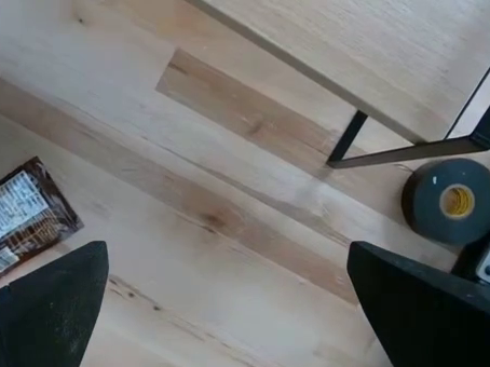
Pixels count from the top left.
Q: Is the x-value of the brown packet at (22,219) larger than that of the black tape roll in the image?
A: no
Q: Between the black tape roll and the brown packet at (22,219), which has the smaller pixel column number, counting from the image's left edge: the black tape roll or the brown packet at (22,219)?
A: the brown packet
